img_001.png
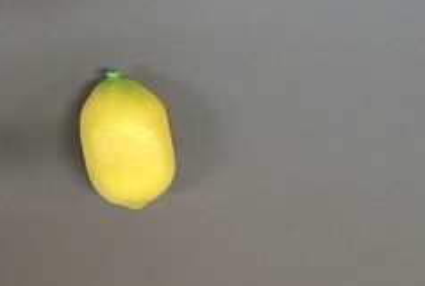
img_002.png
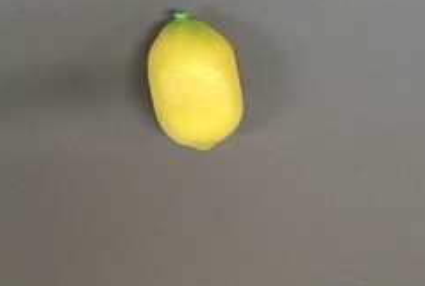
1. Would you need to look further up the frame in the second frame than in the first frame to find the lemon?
yes
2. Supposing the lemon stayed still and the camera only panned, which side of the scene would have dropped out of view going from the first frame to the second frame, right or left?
right
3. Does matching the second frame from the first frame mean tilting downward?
yes
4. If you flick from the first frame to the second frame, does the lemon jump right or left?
right
